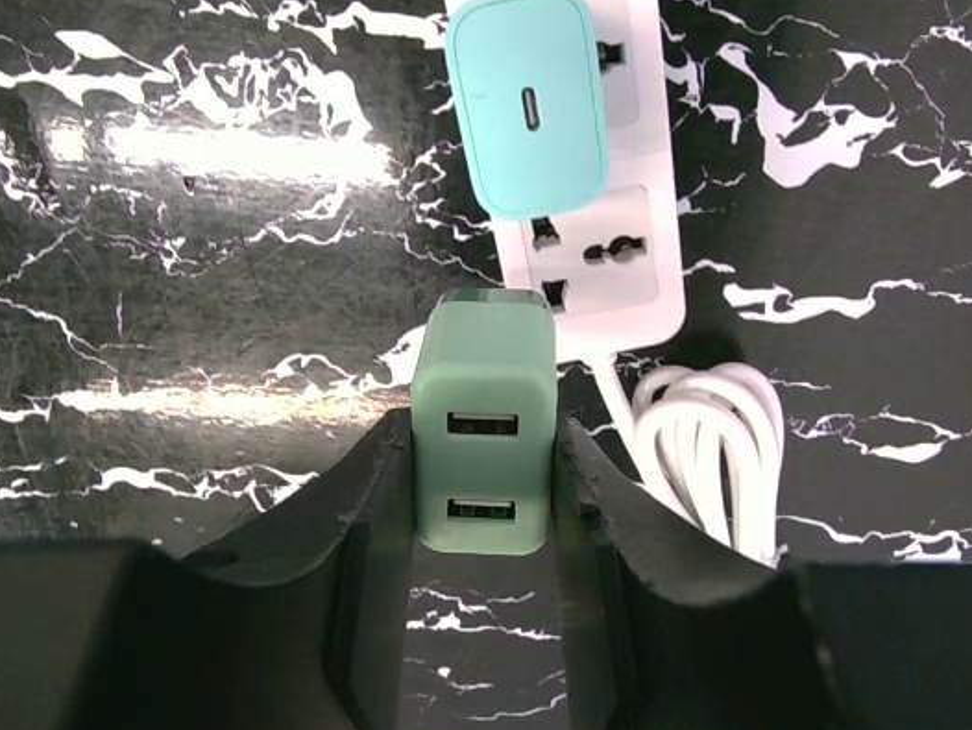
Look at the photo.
Relative to the teal plug, the white power strip in camera depth is farther.
Horizontal move in the image needed to bring the white power strip to the brighter green cube at (483, 440): left.
Vertical direction in the photo, the brighter green cube at (483, 440) to the teal plug: up.
With the white power strip as reference, camera depth of the brighter green cube at (483, 440): closer.
The vertical direction in the picture that takes the white power strip to the brighter green cube at (483, 440) is down.
